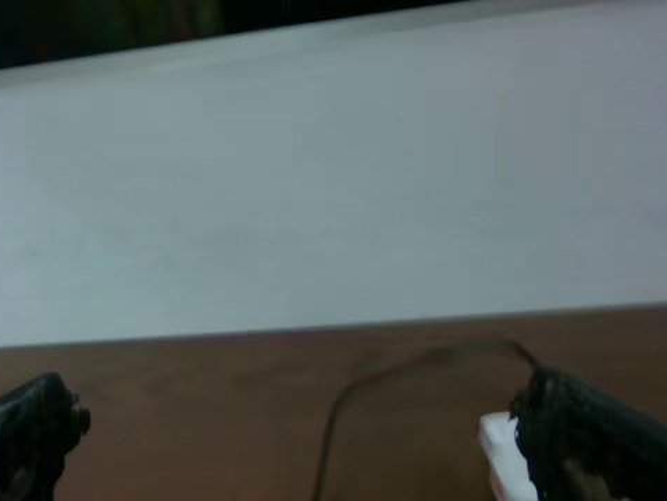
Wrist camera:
- I need to know if point (195, 114) is closer than 40 centimeters to the camera.
(1) No (2) Yes
- 1
- What's nearer the camera in this picture, point (541, 414) or point (652, 408)?
(1) point (652, 408) (2) point (541, 414)
- 2
- What's the depth to point (628, 208)?
(1) 40.3 centimeters (2) 58.7 centimeters (3) 27.6 centimeters (4) 85.7 centimeters
- 2
- In three-dimensional space, how far apart are point (628, 208) and point (0, 132)?
(1) 78.2 centimeters (2) 55.6 centimeters (3) 109.9 centimeters
- 1
- Any idea how far point (142, 266) is from point (652, 408)?
(1) 28.9 centimeters (2) 58.7 centimeters
- 2
